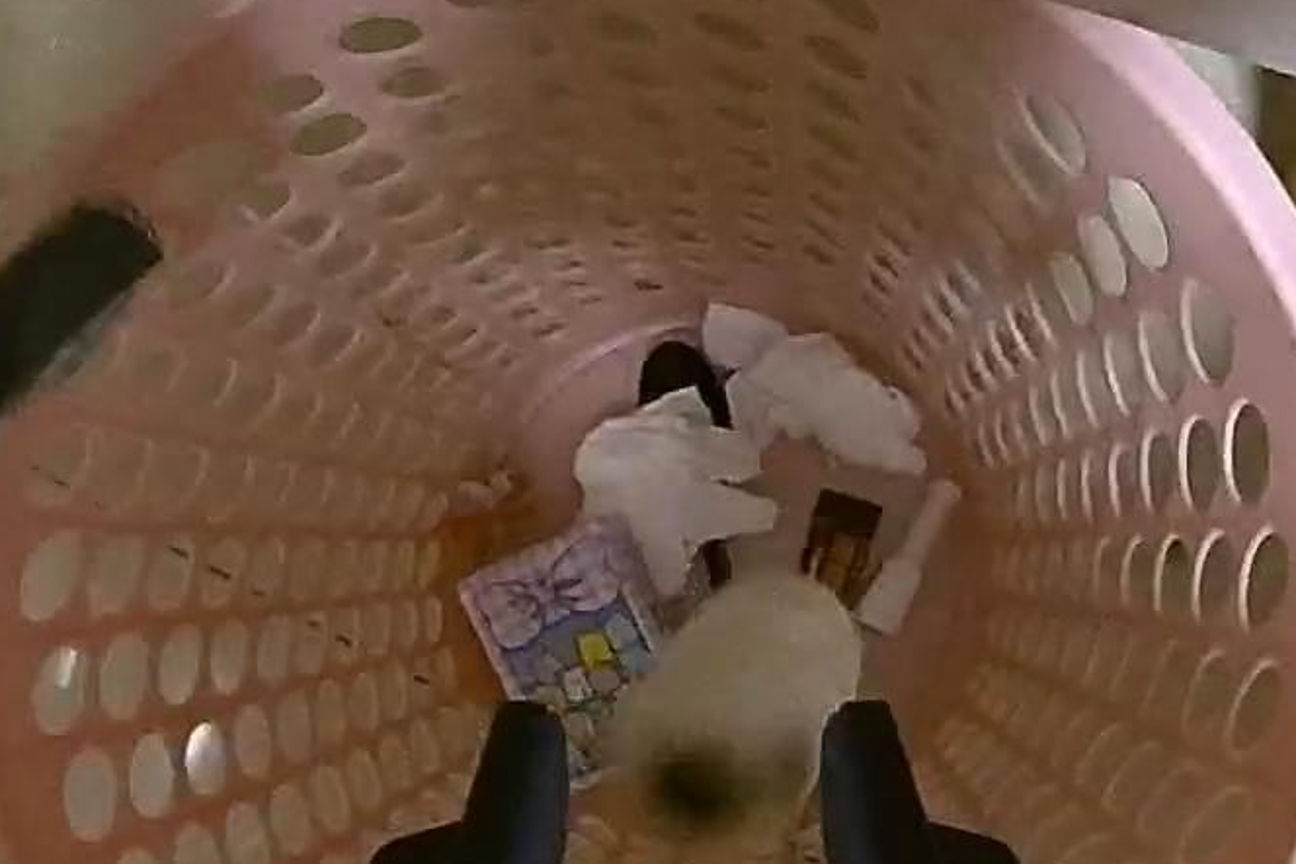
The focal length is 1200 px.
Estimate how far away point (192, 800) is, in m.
0.23
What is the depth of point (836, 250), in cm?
31.4
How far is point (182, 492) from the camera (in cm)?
24.3
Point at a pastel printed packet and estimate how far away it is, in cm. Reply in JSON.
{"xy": [570, 627], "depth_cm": 36.5}
